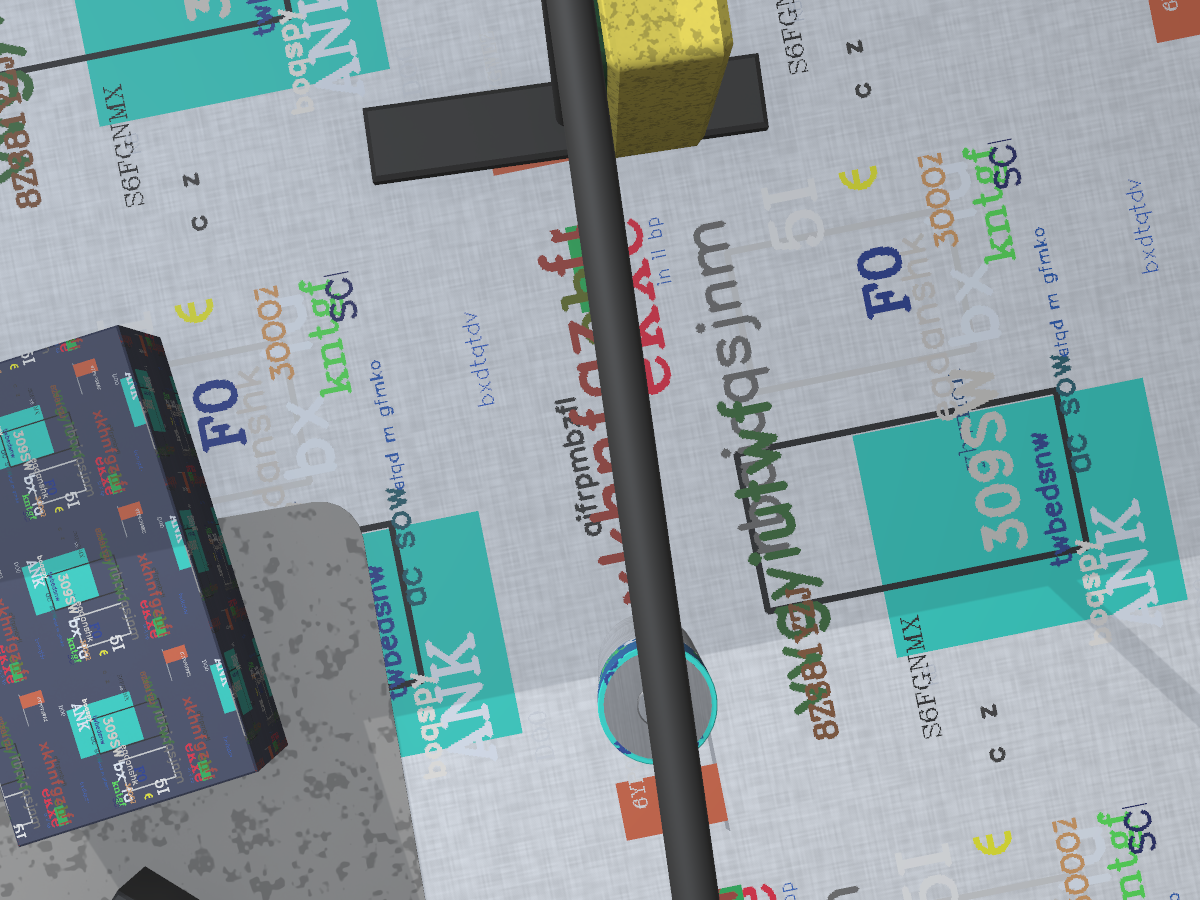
Weighing point (702, 834) against point (199, 659) for camera distance, the nearer is point (702, 834).
Seen from the camera, point (689, 589) lies at a depth of 74.7 cm.
Relative to the camera, the box located at (115, 596) sits at a depth of 67.9 cm.
The camera sees point (170, 410) at a depth of 72.2 cm.
The distance from the camera to point (222, 592) is 71.3 cm.
